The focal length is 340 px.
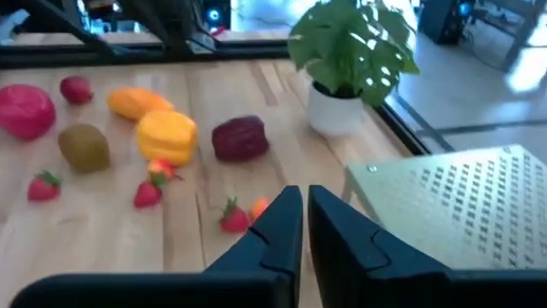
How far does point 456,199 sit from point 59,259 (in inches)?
16.19

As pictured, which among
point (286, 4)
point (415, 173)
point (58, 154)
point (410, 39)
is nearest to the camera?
point (415, 173)

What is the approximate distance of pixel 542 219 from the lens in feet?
0.971

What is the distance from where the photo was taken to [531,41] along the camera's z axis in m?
3.003

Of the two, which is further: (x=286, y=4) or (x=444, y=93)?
(x=286, y=4)

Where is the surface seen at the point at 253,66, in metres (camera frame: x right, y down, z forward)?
(-0.044, -0.199, 0.781)

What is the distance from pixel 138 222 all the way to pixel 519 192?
0.414 metres

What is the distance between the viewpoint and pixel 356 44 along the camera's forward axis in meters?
0.426

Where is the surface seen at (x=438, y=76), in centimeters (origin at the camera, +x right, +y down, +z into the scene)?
(135.9, -63.4, 278.6)

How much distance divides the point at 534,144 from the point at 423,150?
2.146 m

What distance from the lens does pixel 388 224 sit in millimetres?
280

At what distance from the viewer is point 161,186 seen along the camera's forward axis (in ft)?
1.546

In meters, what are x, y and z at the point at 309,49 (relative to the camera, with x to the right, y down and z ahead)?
(0.049, -0.141, 0.461)

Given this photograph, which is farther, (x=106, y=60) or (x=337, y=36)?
(x=106, y=60)

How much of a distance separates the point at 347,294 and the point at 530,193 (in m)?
0.343

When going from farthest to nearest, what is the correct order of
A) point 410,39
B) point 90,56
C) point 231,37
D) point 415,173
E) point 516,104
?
1. point 516,104
2. point 231,37
3. point 90,56
4. point 410,39
5. point 415,173

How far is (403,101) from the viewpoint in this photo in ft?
7.974

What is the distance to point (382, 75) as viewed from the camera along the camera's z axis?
45.5 centimetres

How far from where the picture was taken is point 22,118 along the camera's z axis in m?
0.493

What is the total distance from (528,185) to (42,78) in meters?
0.793

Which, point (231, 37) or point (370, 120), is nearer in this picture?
point (370, 120)

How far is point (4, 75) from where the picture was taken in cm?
66.5

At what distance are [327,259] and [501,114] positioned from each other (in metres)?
2.828
